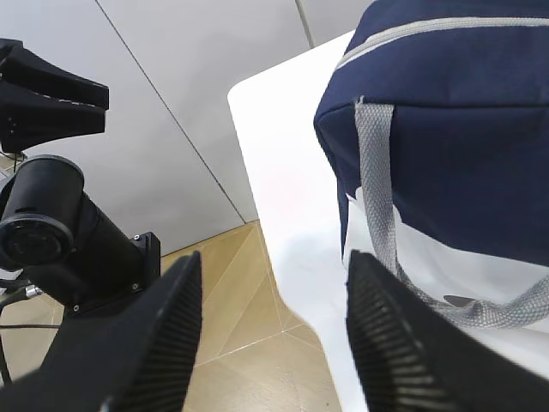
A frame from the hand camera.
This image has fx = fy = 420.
Q1. When you look at this photo, can you tell me which of the two, the wooden floor seen at (240, 300) or the bag seen at (462, 111), is positioned farther away from the camera that took it?
A1. the wooden floor

Q2. Which one is less deep in the scene, the surface at (278, 112) or the surface at (255, 396)?
A2. the surface at (278, 112)

Q3. How far does the surface at (379, 190) lie from the point of view of this shot? A rough figure will do.
A3. 24 cm

Q4. Please tell me whether the surface at (219, 169) or the surface at (330, 21) is farther from the camera.
A4. the surface at (219, 169)

Q5. For this image, determine the depth of the surface at (233, 94). A rough figure will do.
A5. 69 cm

Q6. At what distance from the camera does the surface at (448, 342) appear? A rough figure will do.
A6. 8 cm

Q7. What distance is there between the wooden floor seen at (240, 300) and the surface at (219, 169)? A rough figure will do.
A7. 44 cm

